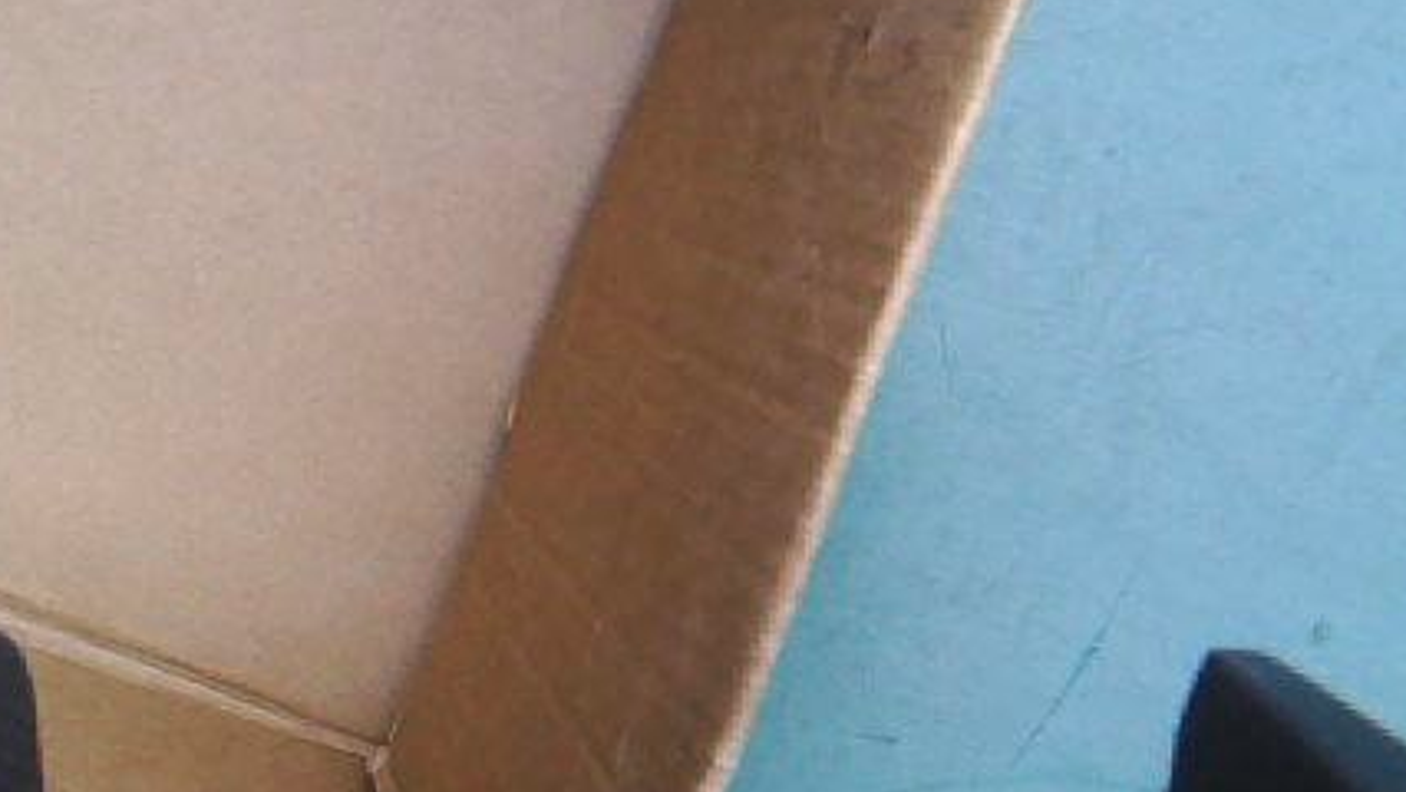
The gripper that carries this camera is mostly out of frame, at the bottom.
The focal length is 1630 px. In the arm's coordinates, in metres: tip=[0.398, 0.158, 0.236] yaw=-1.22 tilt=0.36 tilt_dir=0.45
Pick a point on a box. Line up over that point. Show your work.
Box: pixel (249, 153)
Spot straight below the gripper: (617, 598)
Error right in the picture ≈ -0.063 m
Error up in the picture ≈ 0.059 m
Picture right, in the arm's axes = (cos(yaw), sin(yaw)) = (cos(-1.22), sin(-1.22)) = (0.344, -0.939)
Picture up, in the arm's axes = (-sin(yaw), cos(yaw)) = (0.939, 0.344)
Move = error right · picture right + error up · picture up = -0.063 · (0.344, -0.939) + 0.059 · (0.939, 0.344) = (0.034, 0.079) m
New position = tip + move = (0.398, 0.158) + (0.034, 0.079) = (0.432, 0.237) m
Length of the move = √(0.034² + 0.079²) = 0.086 m
Lined up to begin with (within 0.02 m)? 0.086 ≥ 0.02, so no
